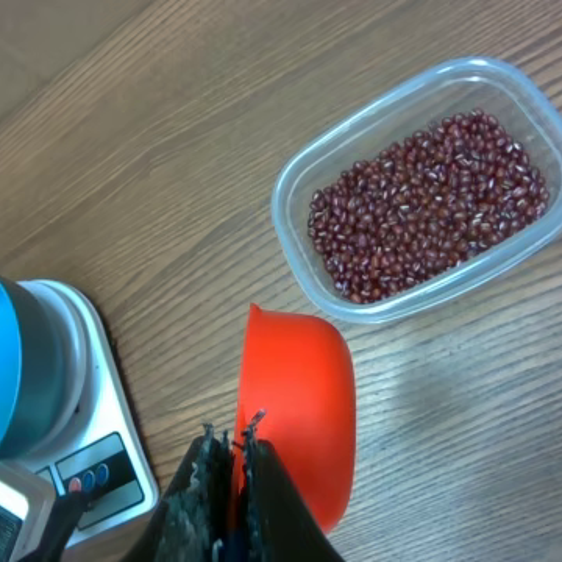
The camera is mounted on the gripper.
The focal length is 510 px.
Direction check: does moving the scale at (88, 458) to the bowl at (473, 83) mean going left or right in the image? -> right
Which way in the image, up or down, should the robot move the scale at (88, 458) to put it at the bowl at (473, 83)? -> up
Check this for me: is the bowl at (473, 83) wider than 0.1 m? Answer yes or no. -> yes
